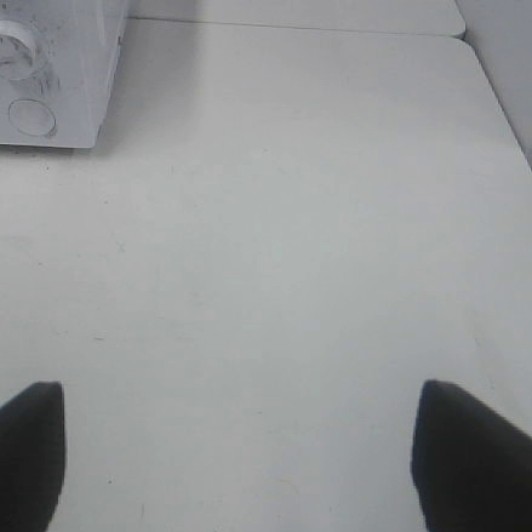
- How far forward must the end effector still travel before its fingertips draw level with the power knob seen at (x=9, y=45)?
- 34.5 centimetres
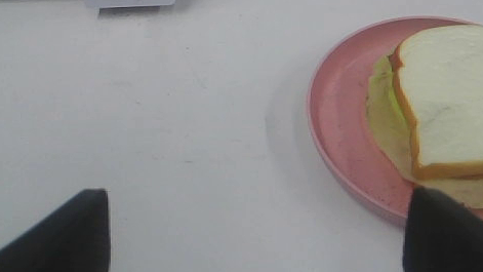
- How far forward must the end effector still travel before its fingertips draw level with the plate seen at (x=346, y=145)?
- 26.9 centimetres
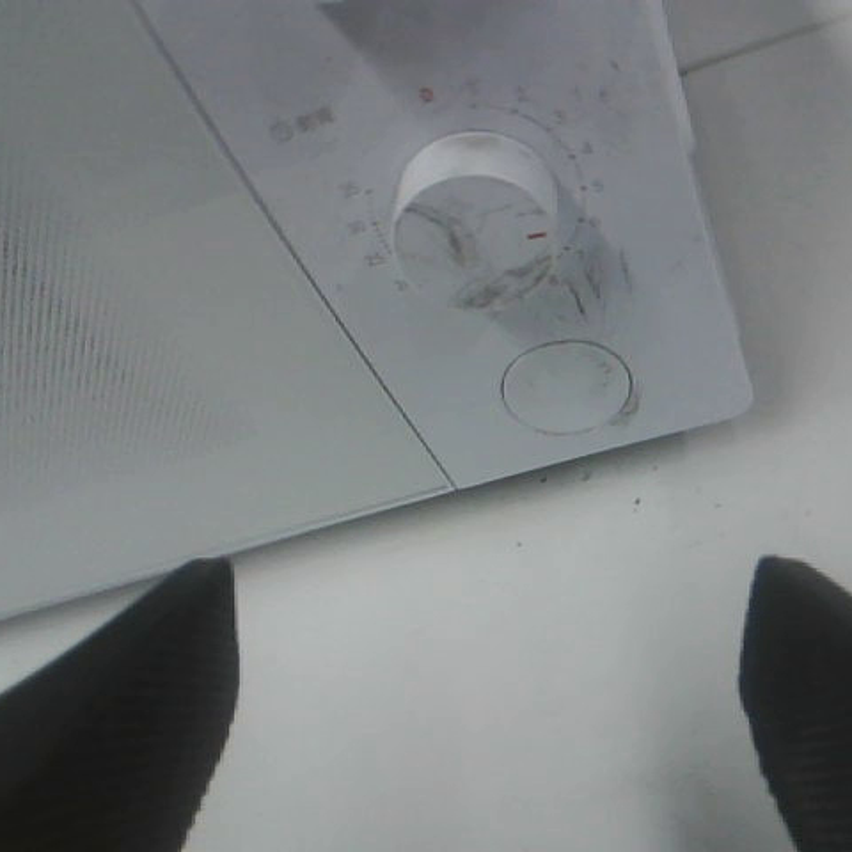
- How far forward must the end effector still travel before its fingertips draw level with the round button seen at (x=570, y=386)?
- 12.4 centimetres
